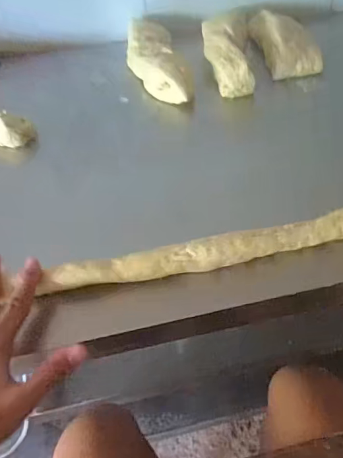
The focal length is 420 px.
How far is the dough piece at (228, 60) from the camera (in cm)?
70.6
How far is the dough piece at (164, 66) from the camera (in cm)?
70.6
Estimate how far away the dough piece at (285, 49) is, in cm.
73.7
